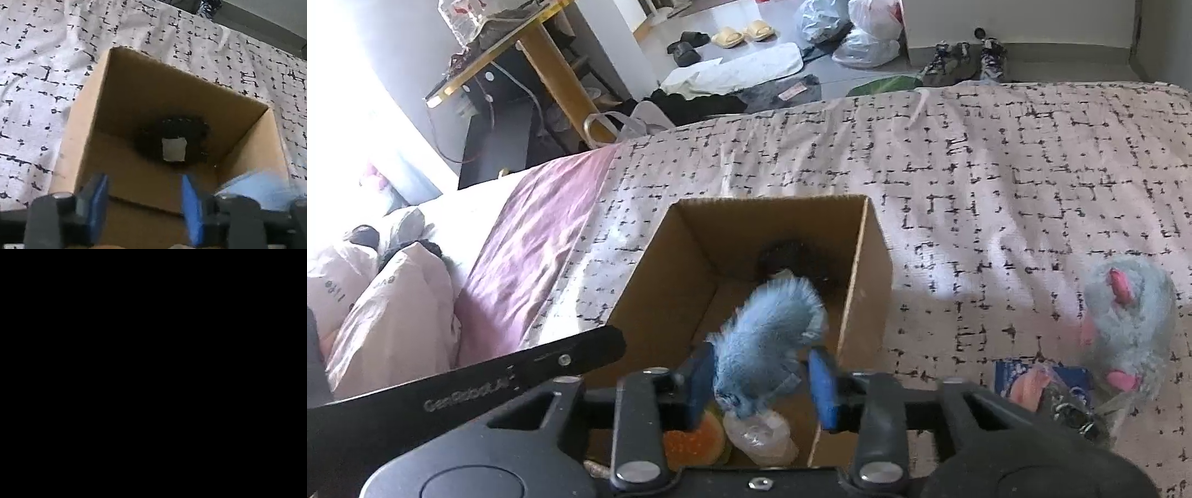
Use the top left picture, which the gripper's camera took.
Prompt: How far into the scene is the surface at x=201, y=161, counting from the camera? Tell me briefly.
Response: The range from the camera to the surface at x=201, y=161 is 34.4 centimetres.

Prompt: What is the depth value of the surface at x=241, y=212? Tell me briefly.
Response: The surface at x=241, y=212 appears at a camera distance of 9.4 centimetres.

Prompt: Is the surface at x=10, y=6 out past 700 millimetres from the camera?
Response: No.

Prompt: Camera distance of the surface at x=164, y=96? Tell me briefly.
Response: The z-distance from the camera to the surface at x=164, y=96 is 29.5 centimetres.

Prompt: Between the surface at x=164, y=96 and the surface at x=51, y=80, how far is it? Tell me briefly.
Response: Taking depth into account, the surface at x=51, y=80 and the surface at x=164, y=96 are 12.7 centimetres apart.

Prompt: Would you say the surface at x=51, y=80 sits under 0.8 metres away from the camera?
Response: Yes.

